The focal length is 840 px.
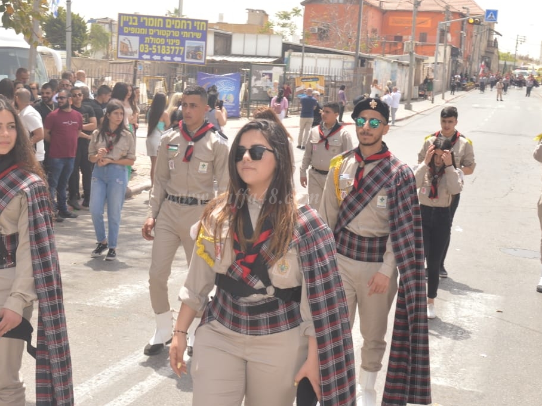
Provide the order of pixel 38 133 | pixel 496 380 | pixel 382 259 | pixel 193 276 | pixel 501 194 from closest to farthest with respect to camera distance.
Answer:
1. pixel 193 276
2. pixel 382 259
3. pixel 496 380
4. pixel 38 133
5. pixel 501 194

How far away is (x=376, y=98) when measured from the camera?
5460mm

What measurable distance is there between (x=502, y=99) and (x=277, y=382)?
7113cm

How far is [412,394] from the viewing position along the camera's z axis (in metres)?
5.29

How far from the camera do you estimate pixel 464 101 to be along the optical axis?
68.4 meters

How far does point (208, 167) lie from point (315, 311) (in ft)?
10.4

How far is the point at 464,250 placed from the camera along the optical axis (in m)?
11.6

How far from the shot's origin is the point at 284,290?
11.4 feet

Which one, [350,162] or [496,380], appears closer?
[350,162]

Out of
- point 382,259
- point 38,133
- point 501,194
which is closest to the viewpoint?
point 382,259

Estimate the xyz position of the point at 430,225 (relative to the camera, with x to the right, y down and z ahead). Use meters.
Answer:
(1.53, 0.21, 8.10)

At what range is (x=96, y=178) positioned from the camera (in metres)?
9.74

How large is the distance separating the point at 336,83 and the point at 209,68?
7.37 meters

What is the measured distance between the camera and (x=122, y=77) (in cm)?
3669

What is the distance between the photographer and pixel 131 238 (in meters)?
11.4

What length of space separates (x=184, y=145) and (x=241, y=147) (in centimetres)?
296

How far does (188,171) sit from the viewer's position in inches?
253

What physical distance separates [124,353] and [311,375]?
10.8 feet

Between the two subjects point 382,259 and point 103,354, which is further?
point 103,354

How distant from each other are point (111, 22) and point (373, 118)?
75703mm

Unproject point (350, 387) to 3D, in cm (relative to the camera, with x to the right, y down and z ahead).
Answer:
(33, 78, 353)

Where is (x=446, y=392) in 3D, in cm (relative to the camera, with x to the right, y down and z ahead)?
(126, 136, 606)

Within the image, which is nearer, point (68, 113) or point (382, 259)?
point (382, 259)
